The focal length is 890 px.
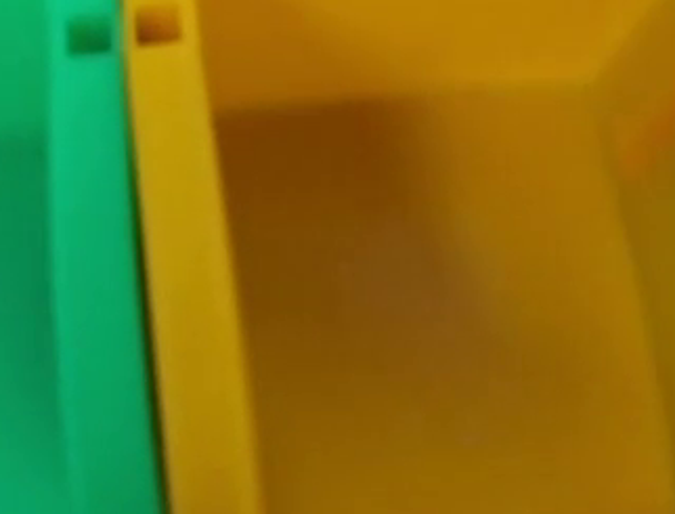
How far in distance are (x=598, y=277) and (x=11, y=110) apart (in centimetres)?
13.8

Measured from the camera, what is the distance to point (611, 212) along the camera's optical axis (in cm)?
20.6

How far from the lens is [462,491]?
18.2cm

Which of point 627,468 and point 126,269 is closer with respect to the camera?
point 126,269

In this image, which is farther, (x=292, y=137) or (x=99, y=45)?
(x=292, y=137)

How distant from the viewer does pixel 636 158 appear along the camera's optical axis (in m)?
0.20

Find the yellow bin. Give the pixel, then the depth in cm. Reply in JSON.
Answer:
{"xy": [437, 273], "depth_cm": 19.4}

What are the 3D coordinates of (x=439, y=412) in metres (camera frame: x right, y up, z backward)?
(0.022, -0.033, -0.186)

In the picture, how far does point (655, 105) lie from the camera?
0.608 ft

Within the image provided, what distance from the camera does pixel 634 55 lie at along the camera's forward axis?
191 millimetres

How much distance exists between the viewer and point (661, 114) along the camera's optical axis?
0.602ft

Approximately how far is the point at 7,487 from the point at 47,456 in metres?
0.01

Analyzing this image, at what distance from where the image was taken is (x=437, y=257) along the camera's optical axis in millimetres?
195

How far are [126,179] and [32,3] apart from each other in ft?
0.20

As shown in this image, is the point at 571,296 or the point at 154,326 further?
the point at 571,296

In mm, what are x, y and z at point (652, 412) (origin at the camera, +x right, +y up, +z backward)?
(75, -36, -194)

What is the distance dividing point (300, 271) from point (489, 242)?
44 mm

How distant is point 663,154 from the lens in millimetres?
185
